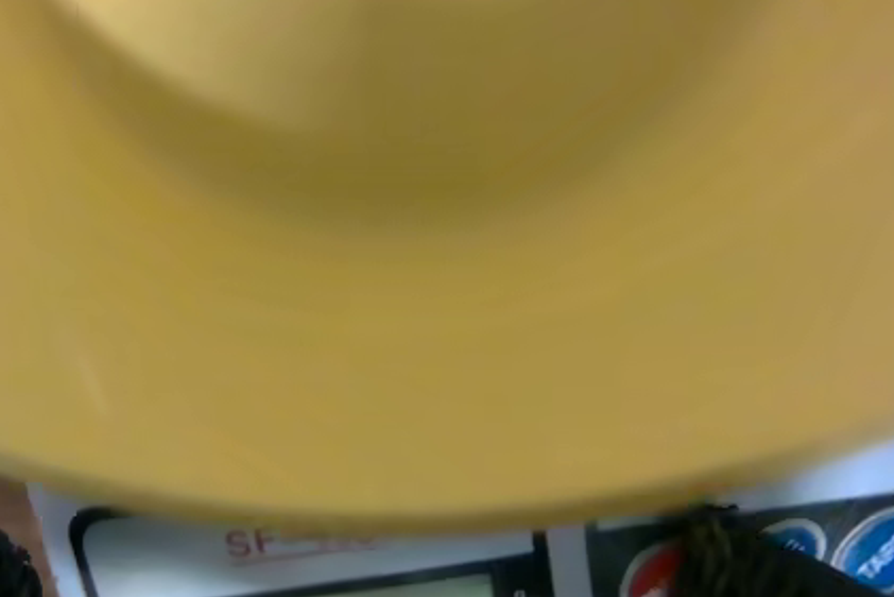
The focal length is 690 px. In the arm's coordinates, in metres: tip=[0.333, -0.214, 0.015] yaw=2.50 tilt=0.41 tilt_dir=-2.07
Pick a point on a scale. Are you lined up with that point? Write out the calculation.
Scale: at (330, 561)
Going straight down, the gripper lands at: (350, 554)
Gap right in the image ≈ -0.003 m
Gap up in the image ≈ -0.001 m
Image right, in the arm's axes = (cos(yaw), sin(yaw)) = (cos(2.50), sin(2.50)) = (-0.801, 0.598)
Image up, in the arm's axes = (-sin(yaw), cos(yaw)) = (-0.598, -0.801)
Move = gap right × image right + gap up × image up = -0.003 × (-0.801, 0.598) + (-0.001) × (-0.598, -0.801) = (0.003, -0.001) m
Target = tip + move = (0.333, -0.214) + (0.003, -0.001) = (0.336, -0.215) m
Distance to move = √(0.003² + (-0.001)²) = 0.003 m
Lined up (within 0.02 m)? 0.003 < 0.02, so yes
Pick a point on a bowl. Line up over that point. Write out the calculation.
Bowl: at (349, 258)
Going straight down, the gripper lands at: (350, 554)
Gap right in the image ≈ 0.002 m
Gap up in the image ≈ 0.041 m
Image right, in the arm's axes = (cos(yaw), sin(yaw)) = (cos(2.50), sin(2.50)) = (-0.801, 0.598)
Image up, in the arm's axes = (-sin(yaw), cos(yaw)) = (-0.598, -0.801)
Move = gap right × image right + gap up × image up = 0.002 × (-0.801, 0.598) + 0.041 × (-0.598, -0.801) = (-0.026, -0.032) m
Target = tip + move = (0.333, -0.214) + (-0.026, -0.032) = (0.307, -0.246) m
Distance to move = √((-0.026)² + (-0.032)²) = 0.041 m
Lined up to begin with (within 0.02 m)? 0.041 ≥ 0.02, so no
